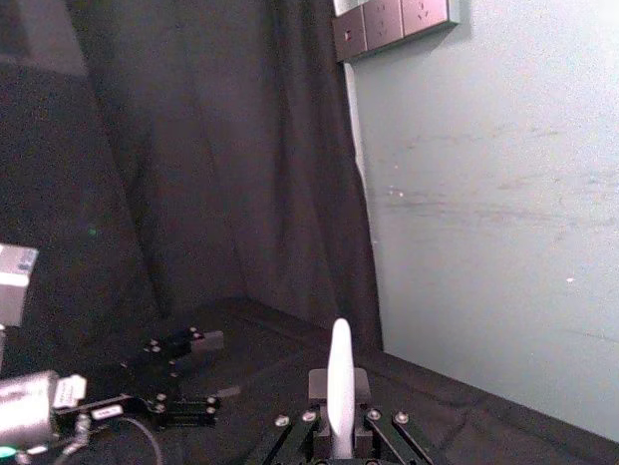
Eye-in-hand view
> Do you have the black curtain in sight? True or false?
True
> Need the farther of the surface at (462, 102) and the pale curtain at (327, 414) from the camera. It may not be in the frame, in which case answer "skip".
skip
